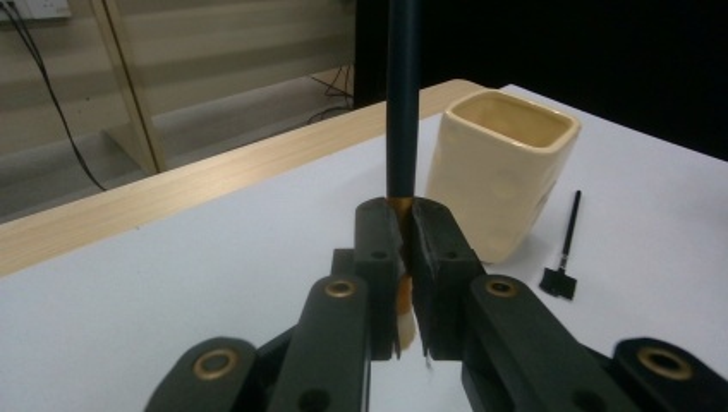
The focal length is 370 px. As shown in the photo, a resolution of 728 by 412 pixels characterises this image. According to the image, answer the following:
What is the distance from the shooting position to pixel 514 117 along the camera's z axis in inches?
12.00

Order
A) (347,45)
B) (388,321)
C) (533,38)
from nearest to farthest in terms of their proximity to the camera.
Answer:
(388,321) → (533,38) → (347,45)

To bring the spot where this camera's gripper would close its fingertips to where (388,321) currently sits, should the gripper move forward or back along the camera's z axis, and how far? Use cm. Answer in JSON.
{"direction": "back", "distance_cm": 3.8}

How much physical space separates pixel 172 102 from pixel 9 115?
453mm

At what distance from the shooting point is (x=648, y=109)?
0.871 m

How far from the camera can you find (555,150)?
234 mm

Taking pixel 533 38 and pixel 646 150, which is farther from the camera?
pixel 533 38

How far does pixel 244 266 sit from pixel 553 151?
22.8 centimetres

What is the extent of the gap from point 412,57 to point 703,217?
1.487 ft

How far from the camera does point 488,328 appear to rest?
0.062 metres

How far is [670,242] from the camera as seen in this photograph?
344mm

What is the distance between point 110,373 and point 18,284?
107 mm

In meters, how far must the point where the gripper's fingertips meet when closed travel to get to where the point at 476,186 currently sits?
0.167

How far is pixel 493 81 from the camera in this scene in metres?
1.208

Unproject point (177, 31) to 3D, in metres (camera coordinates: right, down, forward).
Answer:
(-0.634, -0.593, 1.252)

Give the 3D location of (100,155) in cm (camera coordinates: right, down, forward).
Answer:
(-105.5, -20.5, 147.5)

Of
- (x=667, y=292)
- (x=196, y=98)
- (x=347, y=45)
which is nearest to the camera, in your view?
(x=667, y=292)

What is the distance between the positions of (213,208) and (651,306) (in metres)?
0.363

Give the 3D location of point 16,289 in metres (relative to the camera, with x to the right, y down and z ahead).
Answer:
(-0.233, 0.055, 0.247)

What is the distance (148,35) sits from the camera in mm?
1196

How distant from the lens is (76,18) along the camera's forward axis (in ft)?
3.412

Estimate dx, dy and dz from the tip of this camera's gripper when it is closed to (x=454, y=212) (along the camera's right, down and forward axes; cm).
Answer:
(5.9, -0.3, 17.4)

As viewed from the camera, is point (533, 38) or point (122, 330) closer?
point (122, 330)

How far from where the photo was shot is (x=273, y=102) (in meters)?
2.006

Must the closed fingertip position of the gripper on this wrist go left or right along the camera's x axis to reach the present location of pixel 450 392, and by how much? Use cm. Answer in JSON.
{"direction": "right", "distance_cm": 4.1}

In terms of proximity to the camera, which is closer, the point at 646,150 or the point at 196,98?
the point at 646,150

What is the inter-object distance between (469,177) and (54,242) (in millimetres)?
340
